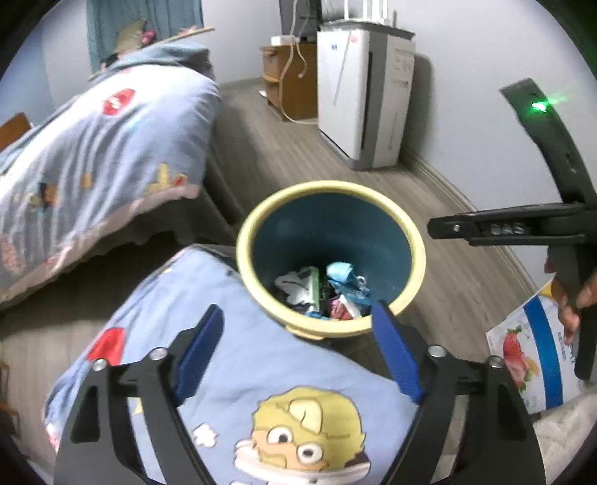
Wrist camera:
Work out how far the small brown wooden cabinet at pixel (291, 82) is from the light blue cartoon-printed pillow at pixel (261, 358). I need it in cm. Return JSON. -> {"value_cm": 132.6}
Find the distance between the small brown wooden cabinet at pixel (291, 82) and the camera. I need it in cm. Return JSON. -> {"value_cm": 105.1}
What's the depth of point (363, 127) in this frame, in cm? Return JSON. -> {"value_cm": 73.5}
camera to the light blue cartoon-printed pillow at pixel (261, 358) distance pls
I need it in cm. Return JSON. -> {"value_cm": 23.7}
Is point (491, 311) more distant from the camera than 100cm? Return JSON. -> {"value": false}
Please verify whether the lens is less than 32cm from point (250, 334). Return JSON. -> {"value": true}
